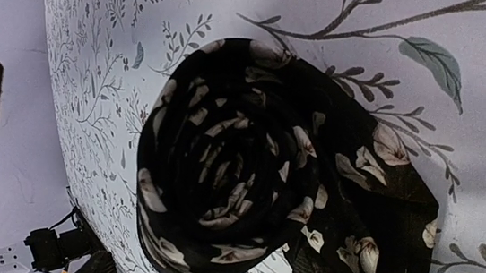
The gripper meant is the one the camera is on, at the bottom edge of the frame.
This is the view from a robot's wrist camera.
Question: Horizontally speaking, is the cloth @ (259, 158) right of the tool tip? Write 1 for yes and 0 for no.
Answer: 1

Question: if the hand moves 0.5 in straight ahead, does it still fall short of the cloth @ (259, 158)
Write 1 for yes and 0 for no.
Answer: 1

